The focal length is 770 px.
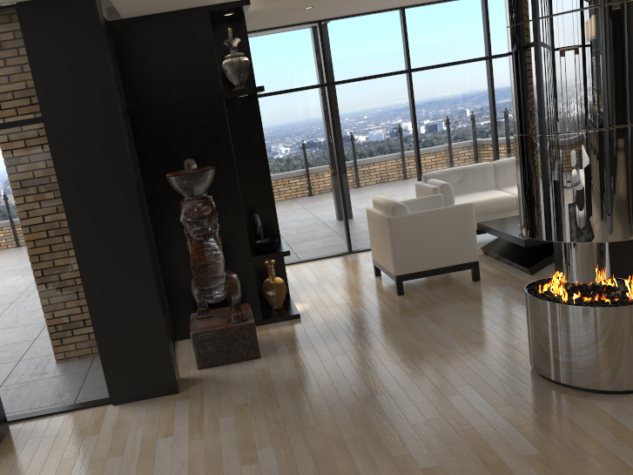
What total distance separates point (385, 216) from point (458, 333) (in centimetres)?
173

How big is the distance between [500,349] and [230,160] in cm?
283

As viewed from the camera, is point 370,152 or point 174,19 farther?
point 370,152

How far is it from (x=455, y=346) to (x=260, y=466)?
6.79 feet

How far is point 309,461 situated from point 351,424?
19.2 inches

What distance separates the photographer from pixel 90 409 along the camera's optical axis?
5417mm

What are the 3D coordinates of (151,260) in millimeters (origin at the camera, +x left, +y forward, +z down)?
(1157, 5391, 158)

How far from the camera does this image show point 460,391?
4.76m

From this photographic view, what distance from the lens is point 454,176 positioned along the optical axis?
30.9 feet

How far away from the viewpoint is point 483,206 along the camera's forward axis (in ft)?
29.1

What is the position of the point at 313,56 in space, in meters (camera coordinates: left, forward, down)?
(0.04, 9.33, -2.08)

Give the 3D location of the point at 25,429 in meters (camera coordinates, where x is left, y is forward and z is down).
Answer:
(2.04, 5.20, 1.34)

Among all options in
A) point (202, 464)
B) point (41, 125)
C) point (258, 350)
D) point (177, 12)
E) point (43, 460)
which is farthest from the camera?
point (177, 12)

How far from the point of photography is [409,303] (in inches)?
274

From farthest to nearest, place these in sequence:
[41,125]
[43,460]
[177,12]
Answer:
[177,12], [41,125], [43,460]

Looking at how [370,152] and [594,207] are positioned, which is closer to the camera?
[594,207]

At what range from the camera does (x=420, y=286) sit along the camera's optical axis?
7.54 metres

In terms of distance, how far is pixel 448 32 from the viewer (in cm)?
953

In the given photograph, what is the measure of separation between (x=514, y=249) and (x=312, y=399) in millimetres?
3707

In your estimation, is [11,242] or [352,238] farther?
[352,238]

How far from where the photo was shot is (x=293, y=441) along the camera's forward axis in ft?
14.3

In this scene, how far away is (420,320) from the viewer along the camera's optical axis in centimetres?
641

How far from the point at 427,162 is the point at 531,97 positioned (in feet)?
17.4
